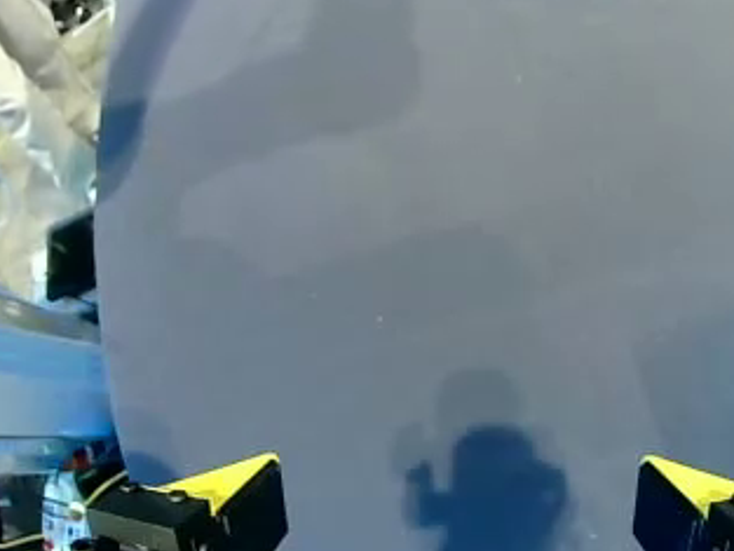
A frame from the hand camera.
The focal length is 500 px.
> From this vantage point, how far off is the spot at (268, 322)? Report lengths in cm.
44.3 centimeters
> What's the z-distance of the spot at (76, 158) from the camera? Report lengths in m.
1.570 meters
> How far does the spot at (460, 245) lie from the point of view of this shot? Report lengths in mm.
420 millimeters
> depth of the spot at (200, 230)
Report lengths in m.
0.484 meters
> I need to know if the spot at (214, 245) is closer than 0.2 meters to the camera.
No
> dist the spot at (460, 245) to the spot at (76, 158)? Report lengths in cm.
169.4 centimeters
